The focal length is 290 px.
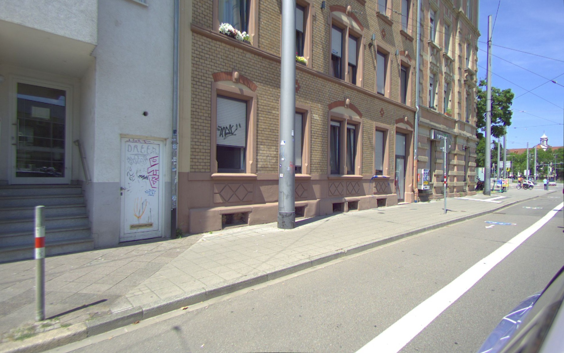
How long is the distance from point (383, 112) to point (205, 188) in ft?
29.0

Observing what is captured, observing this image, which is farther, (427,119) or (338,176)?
(427,119)

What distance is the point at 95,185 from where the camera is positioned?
5.41m

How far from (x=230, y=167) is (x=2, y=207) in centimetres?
468

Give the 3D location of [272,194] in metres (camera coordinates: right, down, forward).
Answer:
(-0.16, 0.59, 8.36)

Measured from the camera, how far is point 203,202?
273 inches

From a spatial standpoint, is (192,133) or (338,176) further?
(338,176)

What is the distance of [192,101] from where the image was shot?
22.1 ft

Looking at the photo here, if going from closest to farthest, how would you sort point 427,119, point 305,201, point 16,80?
point 16,80, point 305,201, point 427,119

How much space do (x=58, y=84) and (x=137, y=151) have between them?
2577 millimetres

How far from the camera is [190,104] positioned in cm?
668

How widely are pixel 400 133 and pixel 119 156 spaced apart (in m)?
12.6

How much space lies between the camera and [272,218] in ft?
27.1

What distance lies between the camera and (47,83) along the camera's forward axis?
21.2 feet

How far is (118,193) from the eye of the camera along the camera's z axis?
18.6 feet

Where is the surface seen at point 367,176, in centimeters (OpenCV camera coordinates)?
(358, 12, 1171)

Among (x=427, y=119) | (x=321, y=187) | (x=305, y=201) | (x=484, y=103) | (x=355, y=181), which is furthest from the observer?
(x=484, y=103)

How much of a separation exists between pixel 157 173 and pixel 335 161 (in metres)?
6.55

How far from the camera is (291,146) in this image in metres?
8.99

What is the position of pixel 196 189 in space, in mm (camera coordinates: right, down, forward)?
(-1897, 367, 6795)

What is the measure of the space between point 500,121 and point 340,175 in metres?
28.5

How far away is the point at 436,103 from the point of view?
55.1 feet
